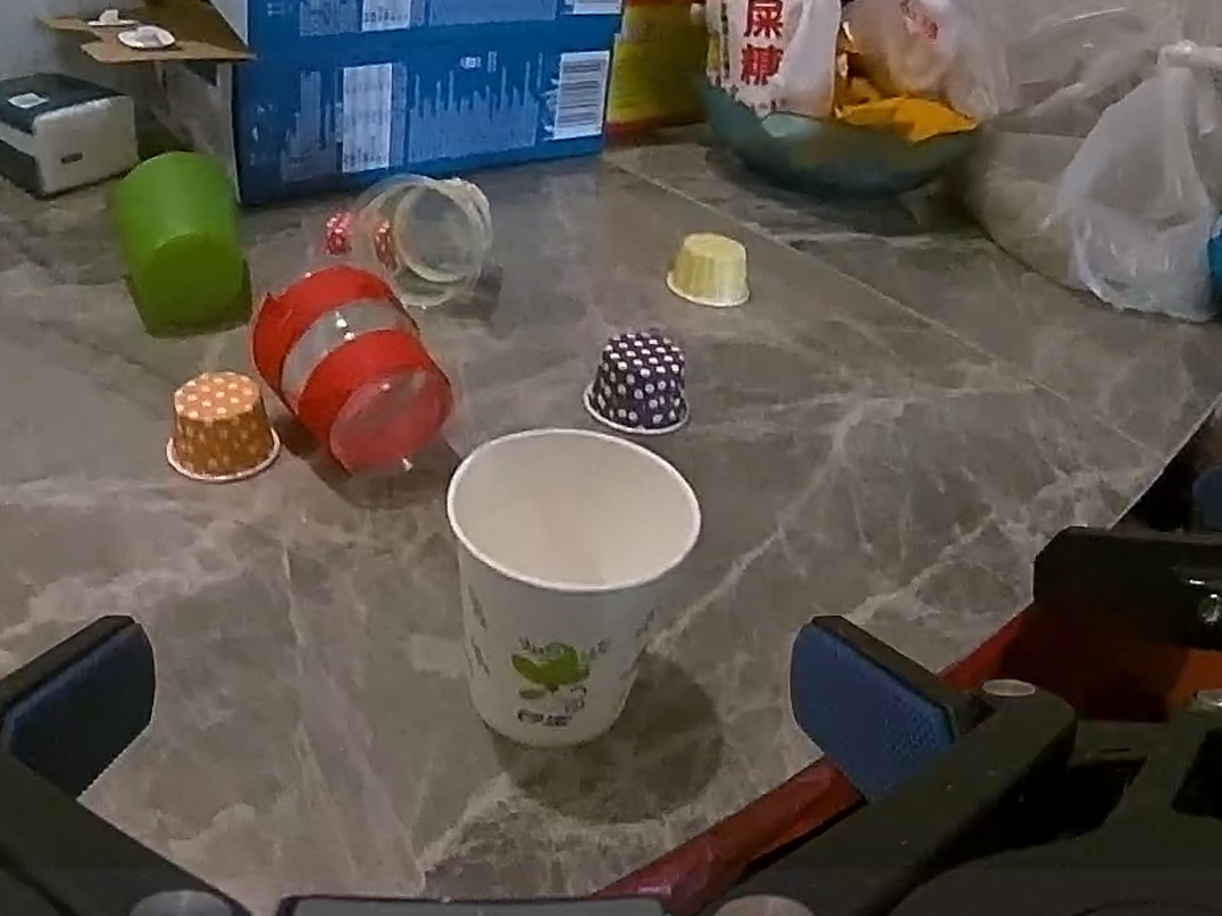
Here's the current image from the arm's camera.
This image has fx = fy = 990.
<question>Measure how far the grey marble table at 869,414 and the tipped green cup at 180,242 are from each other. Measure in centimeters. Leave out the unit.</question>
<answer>35.6</answer>
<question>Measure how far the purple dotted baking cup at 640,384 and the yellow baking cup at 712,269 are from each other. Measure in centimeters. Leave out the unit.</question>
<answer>14.7</answer>
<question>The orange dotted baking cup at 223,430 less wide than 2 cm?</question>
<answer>no</answer>
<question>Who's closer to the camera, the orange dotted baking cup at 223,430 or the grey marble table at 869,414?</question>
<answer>orange dotted baking cup</answer>
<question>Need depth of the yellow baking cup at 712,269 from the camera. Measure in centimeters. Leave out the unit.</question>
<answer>54.9</answer>
